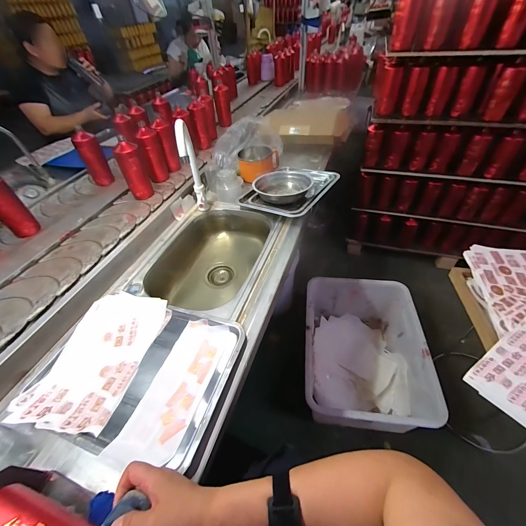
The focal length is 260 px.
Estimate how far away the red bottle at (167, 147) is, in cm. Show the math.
Edges: (158, 118), (178, 170)
Physical size ≈ 22.4 cm
Size in the image = √((178 − 158)² + (170 − 118)²) = 56 px
Depth = focal length × physical size / size in the image = 260 × 22.4 / 56 = 104.0 cm
